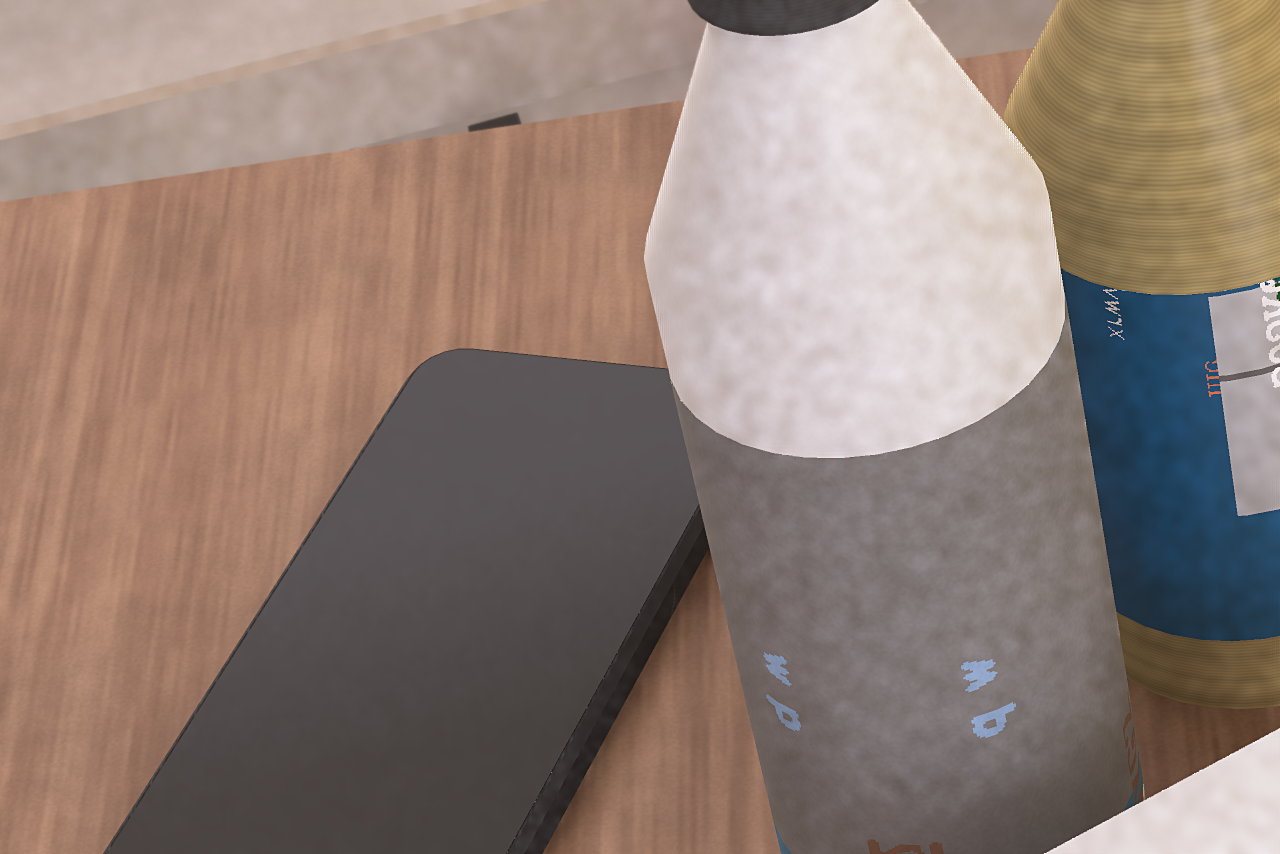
the point at [632, 391] distance to camera:
31.5 in
d(the point at [1027, 648], the point at [591, 525]):
5.8 in
depth of the point at [591, 525]:
30.4 in
estimated depth of the point at [584, 10]:
79.7 in
